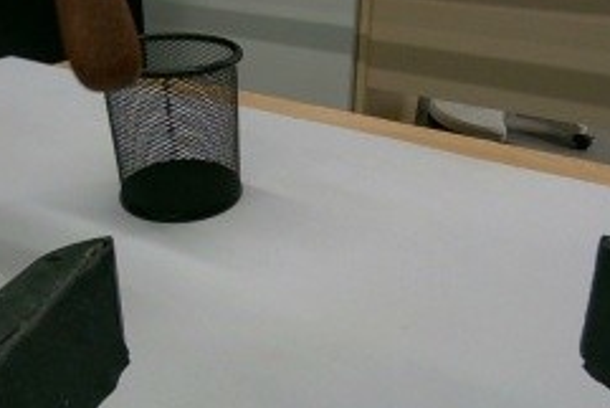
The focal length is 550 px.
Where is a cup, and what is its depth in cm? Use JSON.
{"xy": [178, 125], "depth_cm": 31.8}
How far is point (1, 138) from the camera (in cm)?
45.9
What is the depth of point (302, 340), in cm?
25.9
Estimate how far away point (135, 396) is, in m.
0.23
